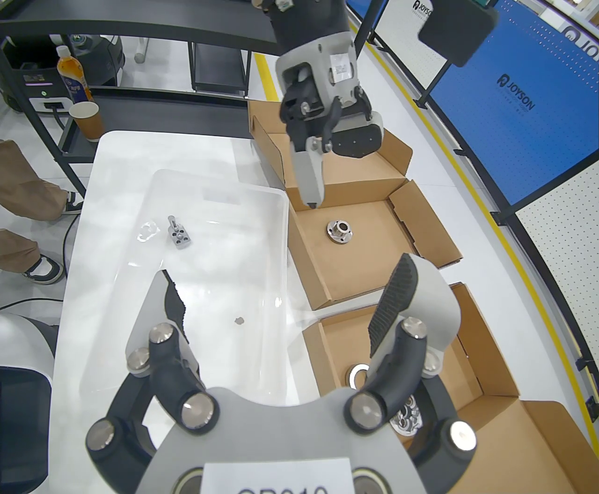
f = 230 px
**Question:** The cardboard box located at (370, 261) — depth?
**Answer:** 18.3 inches

**Question:** Which of the white tabletop located at (116, 153) and the point at (344, 366) is at the front, depth-wise?
**Answer:** The point at (344, 366)

**Question:** What is the distance between the camera and the small metal bracket located at (179, 234)?
**Answer:** 14.3 inches

